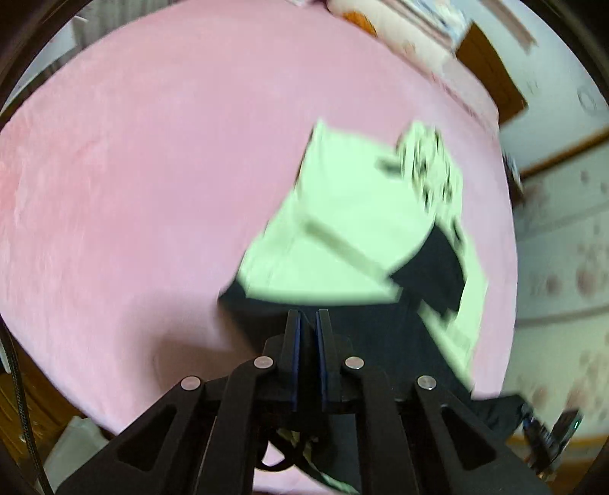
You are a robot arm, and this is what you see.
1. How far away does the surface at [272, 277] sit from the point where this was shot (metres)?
0.285 metres
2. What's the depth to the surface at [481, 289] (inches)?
19.5 inches
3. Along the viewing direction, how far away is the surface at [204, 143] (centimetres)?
30.3 centimetres
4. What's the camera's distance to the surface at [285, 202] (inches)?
12.2 inches
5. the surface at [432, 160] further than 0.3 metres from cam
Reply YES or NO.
YES
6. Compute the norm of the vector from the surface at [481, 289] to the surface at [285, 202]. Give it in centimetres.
56.0 centimetres
